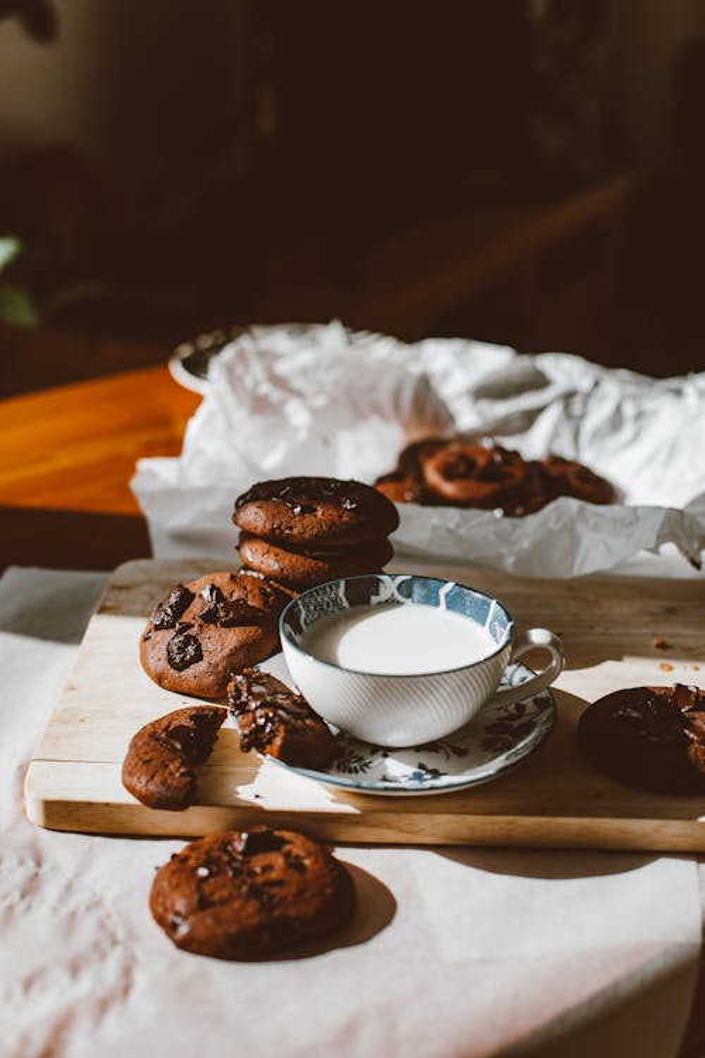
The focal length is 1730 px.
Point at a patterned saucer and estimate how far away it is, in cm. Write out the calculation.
Pixel: (446, 754)
Edges: (268, 759), (550, 731)
Size in pixels = √((550 - 268)² + (759 - 731)²) = 283 px
Actual size ≈ 12.6 cm
Depth = focal length · actual size / size in pixels = 1730 · 12.6 / 283 = 77.0 cm
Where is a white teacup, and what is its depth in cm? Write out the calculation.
Pixel: (409, 683)
Edges: (282, 646), (561, 663)
Size in pixels = √((561 - 282)² + (663 - 646)²) = 280 px
Actual size ≈ 12.3 cm
Depth = focal length · actual size / size in pixels = 1730 · 12.3 / 280 = 76.0 cm
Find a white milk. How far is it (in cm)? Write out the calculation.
Pixel: (398, 639)
Edges: (305, 638), (494, 641)
Size in pixels = √((494 - 305)² + (641 - 638)²) = 189 px
Actual size ≈ 8.6 cm
Depth = focal length · actual size / size in pixels = 1730 · 8.6 / 189 = 78.7 cm
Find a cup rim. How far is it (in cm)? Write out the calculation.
Pixel: (395, 676)
Edges: (279, 625), (513, 631)
Size in pixels = √((513 - 279)² + (631 - 625)²) = 234 px
Actual size ≈ 10.5 cm
Depth = focal length · actual size / size in pixels = 1730 · 10.5 / 234 = 77.6 cm
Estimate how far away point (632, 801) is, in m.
0.755
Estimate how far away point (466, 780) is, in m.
0.737
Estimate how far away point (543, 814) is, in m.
0.745
